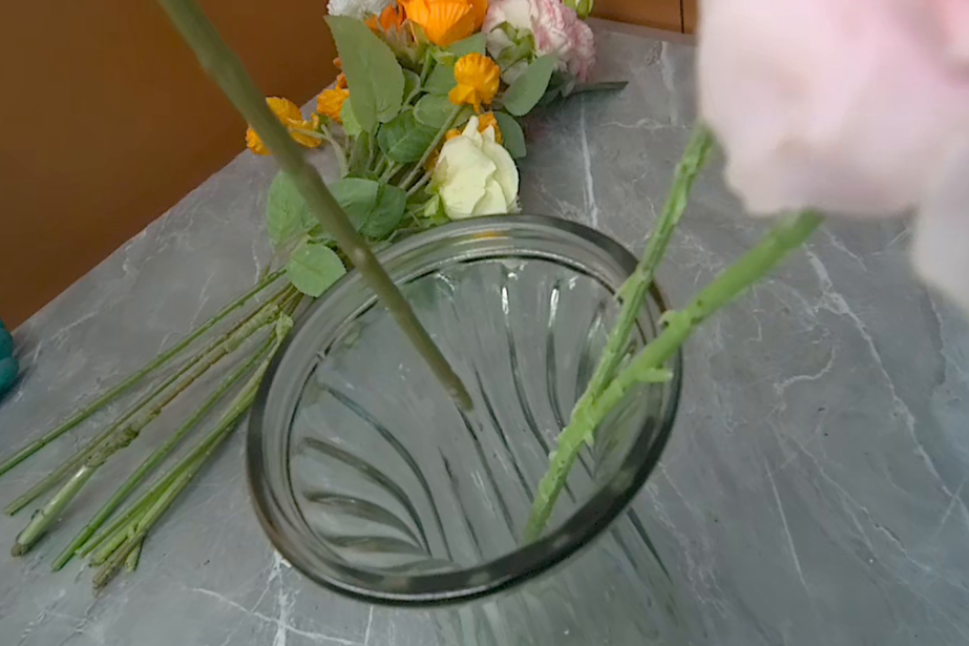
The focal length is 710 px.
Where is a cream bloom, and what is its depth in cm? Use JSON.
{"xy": [476, 176], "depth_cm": 49.1}
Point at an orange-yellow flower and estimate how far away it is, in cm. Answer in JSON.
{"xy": [440, 1], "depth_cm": 53.9}
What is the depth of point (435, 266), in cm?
19.2
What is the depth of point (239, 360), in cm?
51.8
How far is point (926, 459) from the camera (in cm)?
34.2
